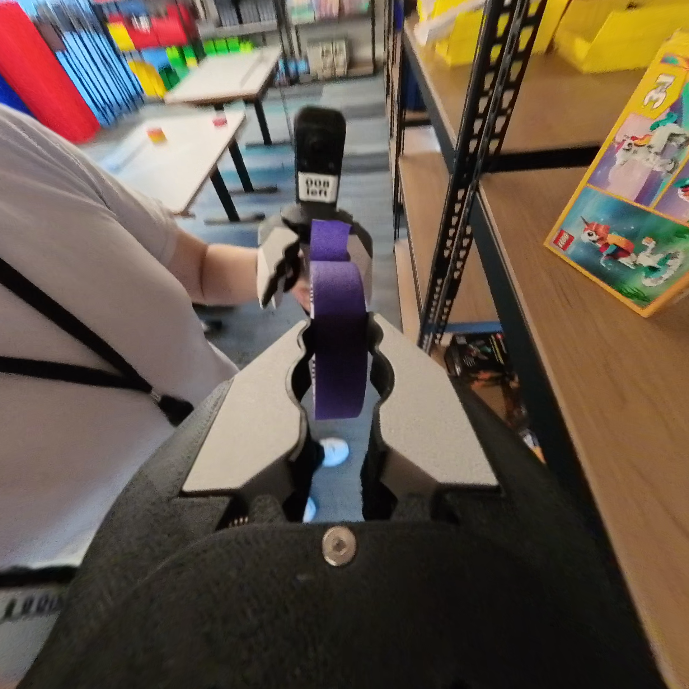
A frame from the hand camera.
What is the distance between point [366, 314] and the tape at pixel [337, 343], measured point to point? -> 2.0 centimeters.
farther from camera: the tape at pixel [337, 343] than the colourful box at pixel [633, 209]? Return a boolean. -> False
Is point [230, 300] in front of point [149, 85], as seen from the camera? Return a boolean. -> True
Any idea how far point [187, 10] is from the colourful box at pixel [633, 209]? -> 634.5 centimeters.
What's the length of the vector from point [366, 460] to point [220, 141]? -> 203.1 centimeters.
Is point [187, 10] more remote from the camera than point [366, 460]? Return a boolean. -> True
